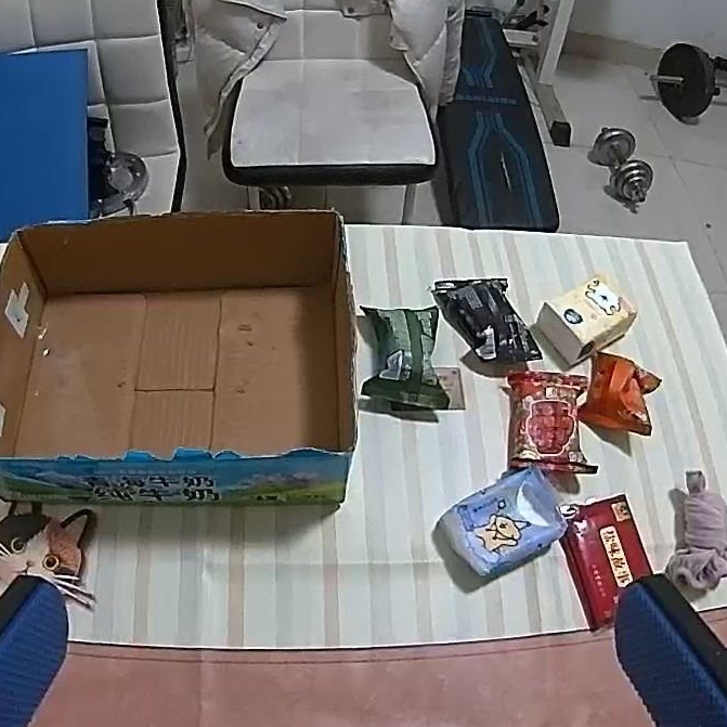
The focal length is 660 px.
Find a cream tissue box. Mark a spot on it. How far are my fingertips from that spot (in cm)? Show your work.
Where the fingertips would meet: pixel (346, 546), depth ≈ 13.1 cm
Cream tissue box: pixel (589, 316), depth ≈ 62.8 cm
Forward = object depth − fingertip depth = 62.8 − 13.1 = 49.7 cm
Right of the fingertips ≈ 24.3 cm
Down from the fingertips ≈ -9.3 cm
Total distance = √(forward² + right² + down²) = √(49.7² + 24.3² + (-9.3)²) = 56.1 cm
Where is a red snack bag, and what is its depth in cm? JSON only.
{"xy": [547, 417], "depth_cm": 59.1}
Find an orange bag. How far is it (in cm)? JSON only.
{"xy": [619, 392], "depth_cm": 59.0}
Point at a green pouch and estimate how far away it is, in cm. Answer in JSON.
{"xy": [401, 354], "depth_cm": 62.2}
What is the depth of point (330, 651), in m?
0.51
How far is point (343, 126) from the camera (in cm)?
129.6
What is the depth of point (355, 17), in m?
1.33
